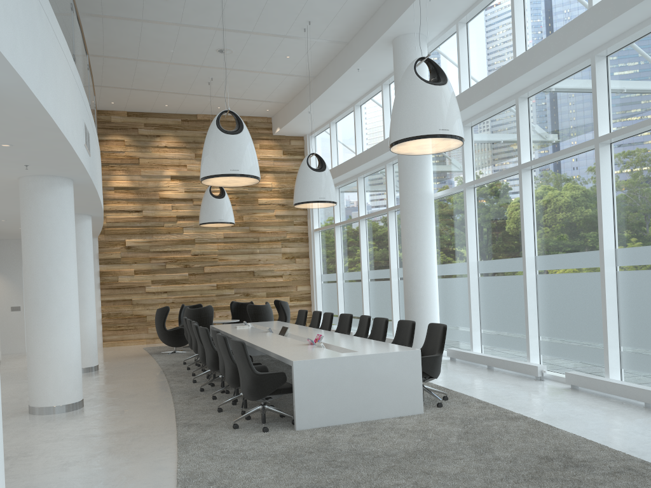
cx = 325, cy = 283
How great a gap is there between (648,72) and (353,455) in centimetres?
543

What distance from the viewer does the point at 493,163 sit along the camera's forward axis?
951 centimetres

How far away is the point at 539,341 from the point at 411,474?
4.92 meters

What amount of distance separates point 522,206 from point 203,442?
5818 millimetres

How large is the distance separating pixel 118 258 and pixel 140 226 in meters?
1.09

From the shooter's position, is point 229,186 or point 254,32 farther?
point 254,32

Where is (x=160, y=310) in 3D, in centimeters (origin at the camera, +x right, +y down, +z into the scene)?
(-391, 65, 1336)

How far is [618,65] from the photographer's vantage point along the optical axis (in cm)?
686

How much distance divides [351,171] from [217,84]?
4.08 m

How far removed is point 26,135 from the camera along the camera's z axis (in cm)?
545

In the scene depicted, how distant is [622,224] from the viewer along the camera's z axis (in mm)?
6917

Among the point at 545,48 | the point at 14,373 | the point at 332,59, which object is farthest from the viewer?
the point at 332,59

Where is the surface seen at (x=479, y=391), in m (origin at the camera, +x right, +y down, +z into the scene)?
(2.06, 1.45, 7.54)

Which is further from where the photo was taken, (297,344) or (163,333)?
(163,333)

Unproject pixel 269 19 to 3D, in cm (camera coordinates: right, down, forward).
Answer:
(-108, -512, 1095)

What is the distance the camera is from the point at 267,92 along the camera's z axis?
15.1 meters

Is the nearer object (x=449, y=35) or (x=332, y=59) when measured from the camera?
(x=449, y=35)

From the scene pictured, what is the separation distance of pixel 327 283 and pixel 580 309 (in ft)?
32.7

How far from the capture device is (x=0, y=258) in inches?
597

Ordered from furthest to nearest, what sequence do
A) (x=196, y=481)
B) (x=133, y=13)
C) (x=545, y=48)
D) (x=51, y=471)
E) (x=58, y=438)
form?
(x=133, y=13)
(x=545, y=48)
(x=58, y=438)
(x=51, y=471)
(x=196, y=481)

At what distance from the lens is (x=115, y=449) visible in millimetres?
5535

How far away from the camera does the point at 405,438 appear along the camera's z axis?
5405 millimetres

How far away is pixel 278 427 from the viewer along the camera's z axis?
6047 mm
